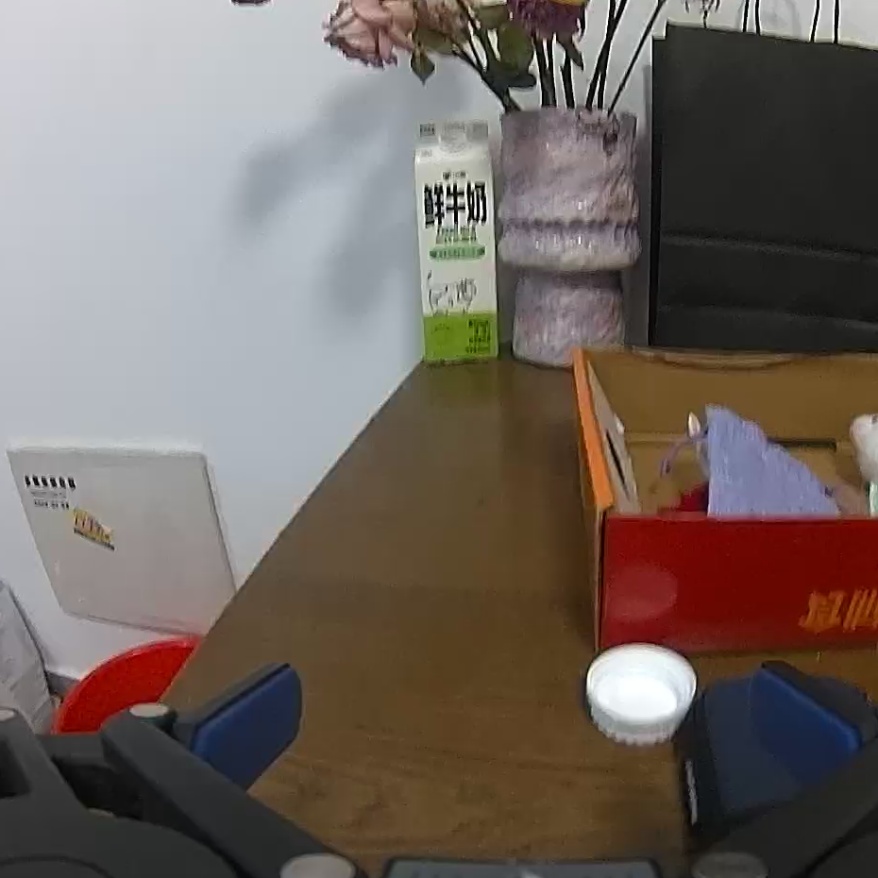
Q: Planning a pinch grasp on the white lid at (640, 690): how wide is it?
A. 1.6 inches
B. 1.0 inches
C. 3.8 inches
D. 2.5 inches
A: A
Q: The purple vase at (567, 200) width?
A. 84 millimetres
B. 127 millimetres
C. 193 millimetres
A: B
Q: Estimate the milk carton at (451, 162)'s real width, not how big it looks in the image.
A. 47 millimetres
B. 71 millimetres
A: B
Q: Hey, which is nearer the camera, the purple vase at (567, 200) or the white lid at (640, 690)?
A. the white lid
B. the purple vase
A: A
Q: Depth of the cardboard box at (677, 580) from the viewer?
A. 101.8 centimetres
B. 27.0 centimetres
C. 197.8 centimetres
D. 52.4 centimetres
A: B
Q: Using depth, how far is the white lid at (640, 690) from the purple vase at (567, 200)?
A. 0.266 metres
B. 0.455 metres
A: B
